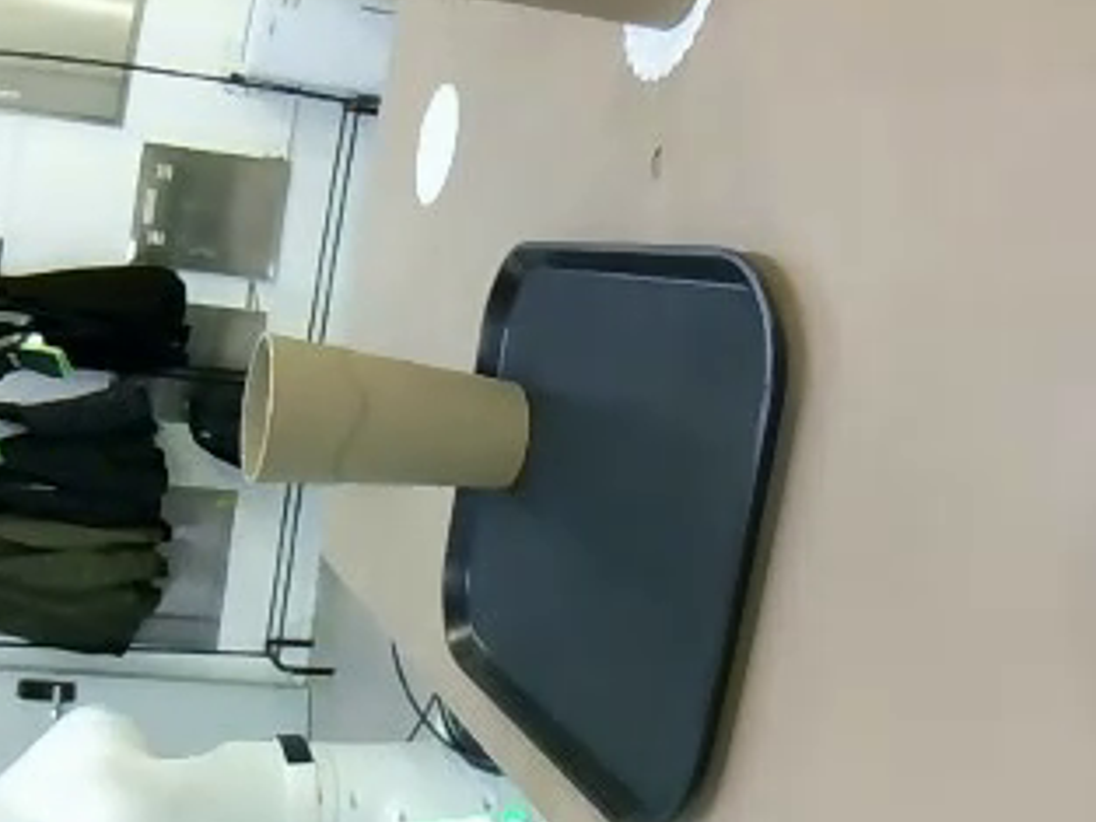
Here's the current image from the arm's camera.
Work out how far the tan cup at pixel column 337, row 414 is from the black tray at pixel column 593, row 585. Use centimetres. 16.8cm
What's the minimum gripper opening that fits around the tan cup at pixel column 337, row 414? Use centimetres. 6.9cm
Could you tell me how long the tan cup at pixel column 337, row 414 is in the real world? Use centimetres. 16.8cm
